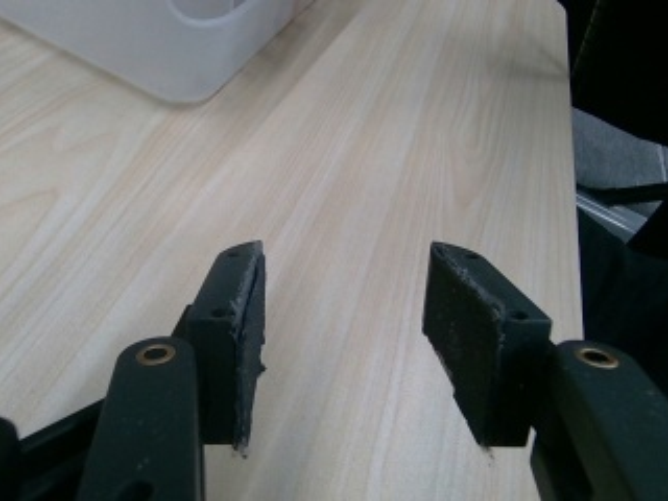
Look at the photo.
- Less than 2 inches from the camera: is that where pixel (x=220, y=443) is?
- No.
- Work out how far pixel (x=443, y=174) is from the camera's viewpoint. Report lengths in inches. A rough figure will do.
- 10 inches.
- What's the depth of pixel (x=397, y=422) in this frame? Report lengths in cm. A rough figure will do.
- 16 centimeters.
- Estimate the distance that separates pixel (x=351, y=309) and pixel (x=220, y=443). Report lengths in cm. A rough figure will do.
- 11 centimeters.
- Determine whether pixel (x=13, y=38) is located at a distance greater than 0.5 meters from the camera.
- No.
